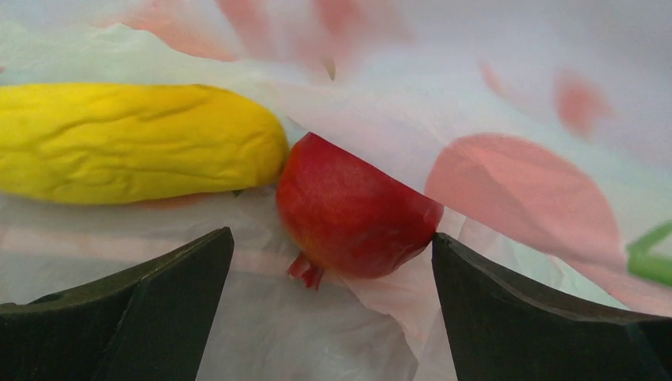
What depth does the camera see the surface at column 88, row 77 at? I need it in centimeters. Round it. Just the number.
17
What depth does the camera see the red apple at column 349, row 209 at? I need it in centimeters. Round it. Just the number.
13
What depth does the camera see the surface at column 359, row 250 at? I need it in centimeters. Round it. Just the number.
13
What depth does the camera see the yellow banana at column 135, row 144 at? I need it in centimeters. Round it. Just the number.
13
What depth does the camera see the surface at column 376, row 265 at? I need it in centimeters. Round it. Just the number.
14
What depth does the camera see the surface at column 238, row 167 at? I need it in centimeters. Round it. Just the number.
15
